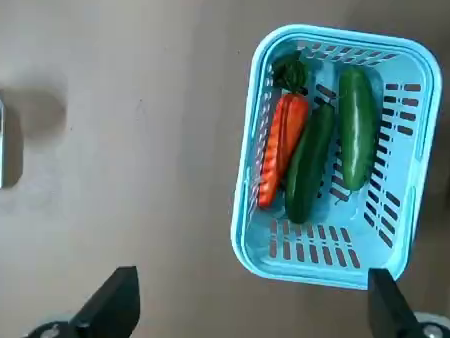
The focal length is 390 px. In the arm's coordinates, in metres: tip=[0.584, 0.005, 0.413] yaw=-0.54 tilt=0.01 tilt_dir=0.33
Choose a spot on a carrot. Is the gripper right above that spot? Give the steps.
Carrot: pixel (290, 116)
Going straight down, the gripper lands at: (270, 146)
Offset right in the picture ≈ 0.027 m
Offset up in the picture ≈ 0.041 m
Picture right, in the arm's axes = (cos(yaw), sin(yaw)) = (cos(-0.54), sin(-0.54)) = (0.858, -0.514)
Picture up, in the arm's axes = (-sin(yaw), cos(yaw)) = (0.514, 0.858)
Move = offset right · picture right + offset up · picture up = 0.027 · (0.858, -0.514) + 0.041 · (0.514, 0.858) = (0.044, 0.021) m
New position = tip + move = (0.584, 0.005) + (0.044, 0.021) = (0.628, 0.026) m
Distance to move = √(0.044² + 0.021²) = 0.049 m
Lined up (within 0.02 m)? 0.049 ≥ 0.02, so no
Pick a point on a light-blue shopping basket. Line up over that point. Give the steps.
Light-blue shopping basket: pixel (354, 233)
Going straight down, the gripper lands at: (270, 146)
Offset right in the picture ≈ 0.116 m
Offset up in the picture ≈ -0.123 m
Picture right, in the arm's axes = (cos(yaw), sin(yaw)) = (cos(-0.54), sin(-0.54)) = (0.858, -0.514)
Picture up, in the arm's axes = (-sin(yaw), cos(yaw)) = (0.514, 0.858)
Move = offset right · picture right + offset up · picture up = 0.116 · (0.858, -0.514) + (-0.123) · (0.514, 0.858) = (0.036, -0.165) m
New position = tip + move = (0.584, 0.005) + (0.036, -0.165) = (0.620, -0.160) m
Distance to move = √(0.036² + (-0.165)²) = 0.169 m
Lined up before moving (within 0.02 m)? 0.169 ≥ 0.02, so no
